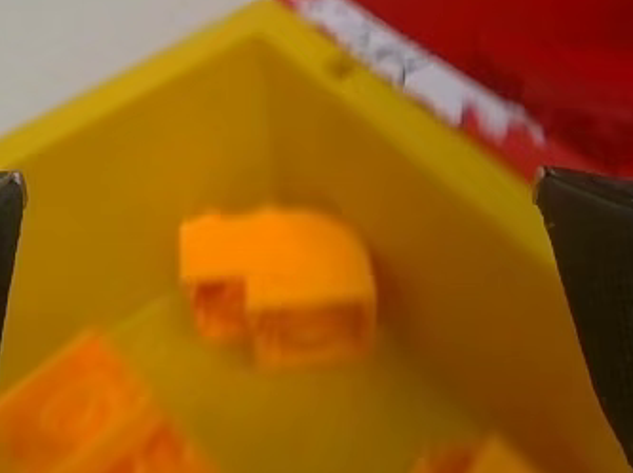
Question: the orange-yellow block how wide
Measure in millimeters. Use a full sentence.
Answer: The true width of the orange-yellow block is 47 millimeters.

